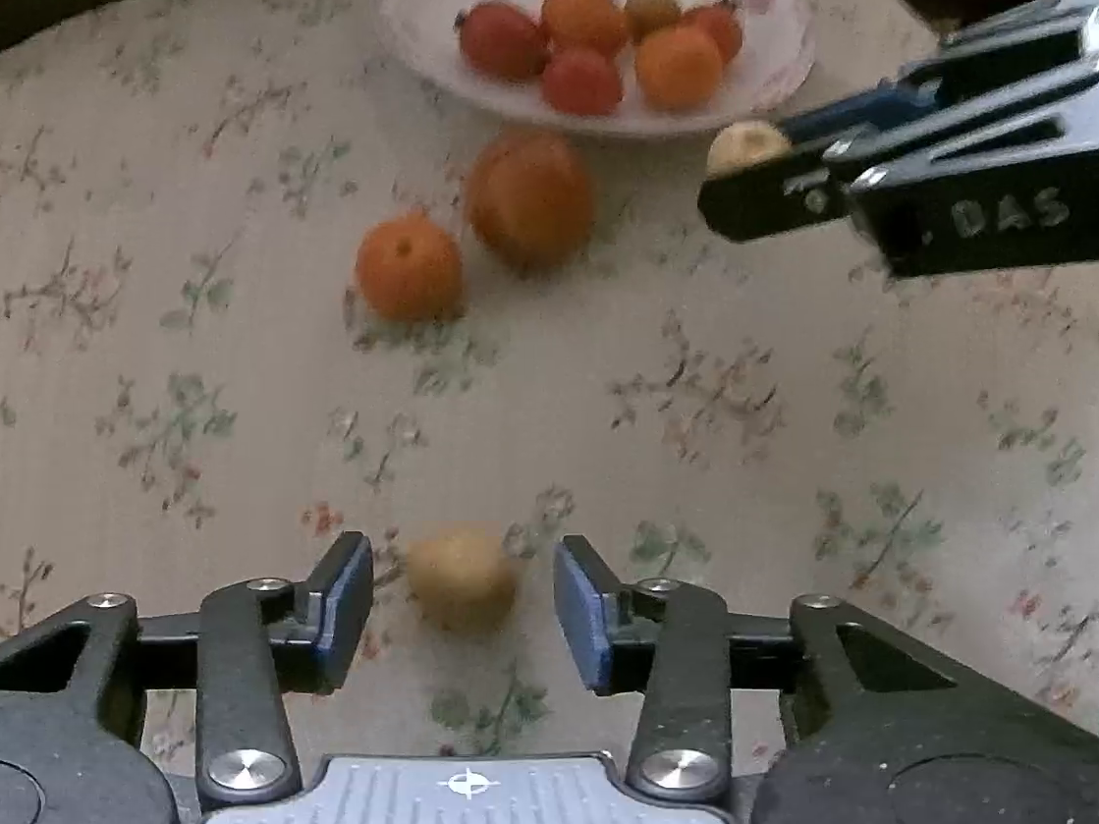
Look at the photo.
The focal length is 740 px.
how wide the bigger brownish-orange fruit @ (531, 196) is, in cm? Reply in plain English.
To fit around the bigger brownish-orange fruit @ (531, 196), the fingers should spread 4.1cm.
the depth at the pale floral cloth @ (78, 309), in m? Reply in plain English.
The depth of the pale floral cloth @ (78, 309) is 0.235m.
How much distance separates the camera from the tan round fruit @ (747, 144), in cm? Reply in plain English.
The tan round fruit @ (747, 144) is at a depth of 17.6cm.
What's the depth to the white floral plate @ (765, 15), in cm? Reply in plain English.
In camera coordinates, the white floral plate @ (765, 15) has a depth of 27.7cm.
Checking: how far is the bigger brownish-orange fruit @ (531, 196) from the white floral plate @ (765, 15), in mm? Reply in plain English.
The 3D distance between the bigger brownish-orange fruit @ (531, 196) and the white floral plate @ (765, 15) comes to 168mm.
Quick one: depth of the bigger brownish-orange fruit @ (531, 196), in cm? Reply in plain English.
From the viewpoint of this photo, the bigger brownish-orange fruit @ (531, 196) is 21.3cm away.
